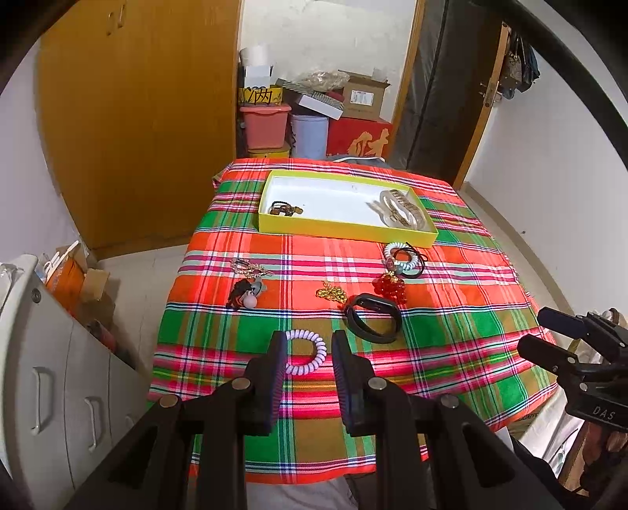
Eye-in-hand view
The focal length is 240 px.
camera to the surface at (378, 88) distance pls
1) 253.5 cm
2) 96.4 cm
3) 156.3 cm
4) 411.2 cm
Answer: 2
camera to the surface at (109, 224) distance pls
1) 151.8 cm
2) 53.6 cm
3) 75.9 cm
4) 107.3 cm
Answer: 3
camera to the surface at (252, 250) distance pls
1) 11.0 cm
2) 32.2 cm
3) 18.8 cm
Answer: 2
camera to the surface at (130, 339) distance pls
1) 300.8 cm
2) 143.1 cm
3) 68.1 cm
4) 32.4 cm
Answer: 3
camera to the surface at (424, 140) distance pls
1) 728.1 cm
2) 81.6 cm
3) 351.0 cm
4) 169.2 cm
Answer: 4
